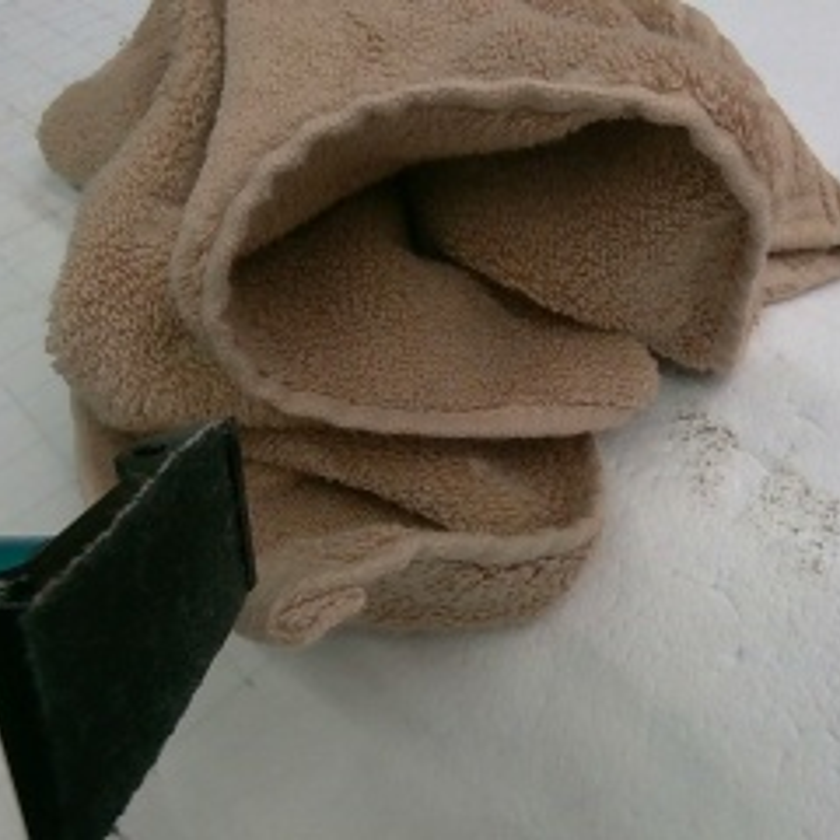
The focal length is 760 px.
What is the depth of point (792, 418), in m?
0.196
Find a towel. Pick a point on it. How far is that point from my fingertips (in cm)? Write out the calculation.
Where the fingertips would meet: at (562, 477), depth: about 11.2 cm
Towel: at (428, 299), depth: about 16.6 cm
Ahead = object depth - fingertip depth = 16.6 - 11.2 = 5.4 cm
Right of the fingertips: about -2.5 cm
Down from the fingertips: about -3.5 cm
Straight-line distance = sqrt(ahead^2 + right^2 + down^2) = sqrt(5.4^2 + (-2.5)^2 + (-3.5)^2) = 6.9 cm
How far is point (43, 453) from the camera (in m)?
0.202
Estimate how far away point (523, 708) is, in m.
0.154
